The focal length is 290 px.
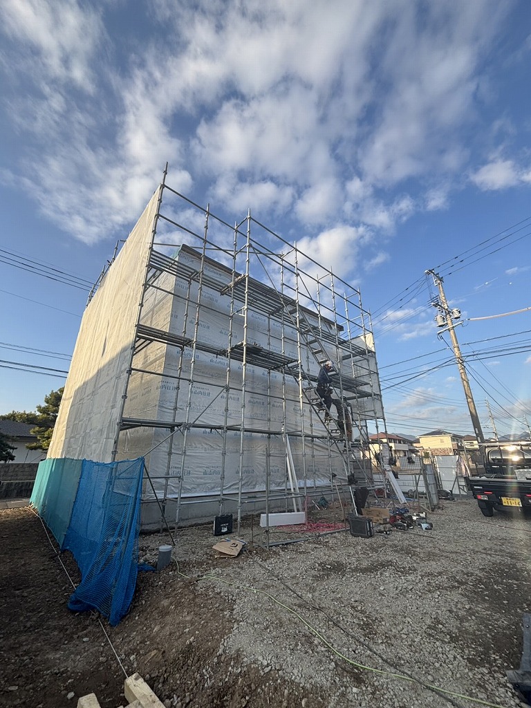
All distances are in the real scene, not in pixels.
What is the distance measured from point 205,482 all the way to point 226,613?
17.9 ft

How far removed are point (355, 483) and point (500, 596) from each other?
741 centimetres

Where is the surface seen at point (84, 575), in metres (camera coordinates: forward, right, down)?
(4.59, -2.91, 3.55)

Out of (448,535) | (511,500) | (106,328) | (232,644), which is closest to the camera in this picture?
(232,644)

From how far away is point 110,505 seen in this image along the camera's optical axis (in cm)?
451

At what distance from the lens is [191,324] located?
10.1 metres

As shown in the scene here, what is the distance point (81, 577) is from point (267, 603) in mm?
3505

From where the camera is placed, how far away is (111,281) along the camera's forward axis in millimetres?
13180

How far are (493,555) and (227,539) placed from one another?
5.35 meters

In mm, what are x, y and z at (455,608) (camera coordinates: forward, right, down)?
(3623, 2407, 3220)

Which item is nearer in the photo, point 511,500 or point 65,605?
point 65,605

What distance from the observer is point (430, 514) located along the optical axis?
945 centimetres

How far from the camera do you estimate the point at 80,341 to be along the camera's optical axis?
1716 centimetres

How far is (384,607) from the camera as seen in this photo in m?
3.67

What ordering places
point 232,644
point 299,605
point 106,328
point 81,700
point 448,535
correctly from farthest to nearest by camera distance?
1. point 106,328
2. point 448,535
3. point 299,605
4. point 232,644
5. point 81,700

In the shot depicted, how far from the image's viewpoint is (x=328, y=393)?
36.3ft

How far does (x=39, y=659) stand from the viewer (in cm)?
302

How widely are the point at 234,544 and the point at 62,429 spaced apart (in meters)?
12.8

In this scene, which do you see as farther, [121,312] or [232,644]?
[121,312]

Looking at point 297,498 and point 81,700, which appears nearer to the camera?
point 81,700

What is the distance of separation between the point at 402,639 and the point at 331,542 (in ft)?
11.8

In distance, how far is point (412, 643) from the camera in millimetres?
2957

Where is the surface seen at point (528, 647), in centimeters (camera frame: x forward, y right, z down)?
(270, 248, 277)
